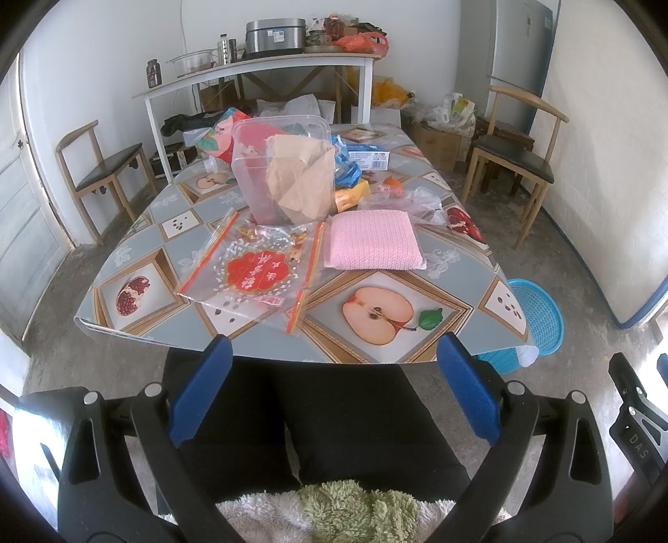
Q1. Is the surface at (448, 201) more distant from the camera than 0.5 metres? Write 1 for yes and 0 for no.
A1. 0

Q2. i need the depth for the pink cloth at (372, 244)
I need it in m.
A2. 0.273 metres.

Q3. What's the camera depth reading for the surface at (464, 362)? I need it in m.
A3. 0.081 metres.

Q4. Calculate the distance from the blue basket at (539, 318) to the surface at (287, 293). I need it in m.
A4. 0.762 metres.

Q5. Tell me the distance between the red label at (255, 272) and the pink cloth at (372, 244). I need it in m.
A5. 0.133 metres.

Q6. I'd like the distance from the camera to the red label at (255, 272). I need it in m.
A6. 0.279 metres.

Q7. camera to the table at (493, 267) distance pls
I need it in m.
A7. 0.278 metres.

Q8. quick q: the surface at (217, 371) under 0.16 metres from the cam? Write 1 for yes and 0 for no.
A8. 1

